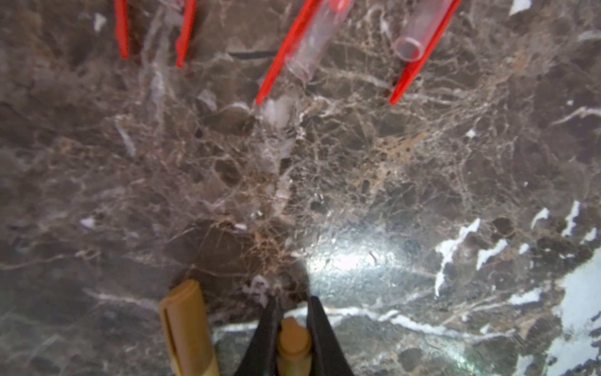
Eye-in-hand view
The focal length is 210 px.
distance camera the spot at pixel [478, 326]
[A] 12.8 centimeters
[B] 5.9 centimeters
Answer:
A
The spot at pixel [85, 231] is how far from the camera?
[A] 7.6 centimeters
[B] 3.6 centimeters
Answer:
A
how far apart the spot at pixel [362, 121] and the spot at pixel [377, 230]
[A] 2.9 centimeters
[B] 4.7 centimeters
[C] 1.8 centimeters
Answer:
B
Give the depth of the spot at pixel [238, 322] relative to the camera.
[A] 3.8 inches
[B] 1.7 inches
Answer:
A
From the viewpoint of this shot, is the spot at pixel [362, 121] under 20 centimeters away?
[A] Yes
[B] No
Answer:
A
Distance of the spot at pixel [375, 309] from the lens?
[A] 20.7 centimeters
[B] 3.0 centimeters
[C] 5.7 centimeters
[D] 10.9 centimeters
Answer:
D
